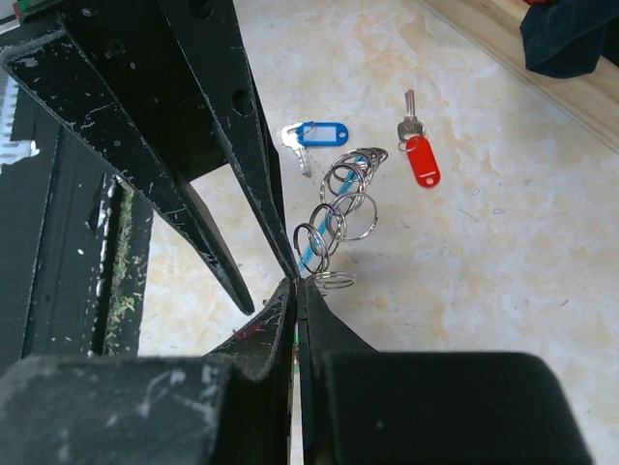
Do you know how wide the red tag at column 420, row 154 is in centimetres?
approx. 2.2 centimeters

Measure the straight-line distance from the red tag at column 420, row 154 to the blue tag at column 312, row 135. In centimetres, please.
approx. 9.9 centimeters

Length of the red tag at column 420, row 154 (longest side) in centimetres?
approx. 4.8 centimeters

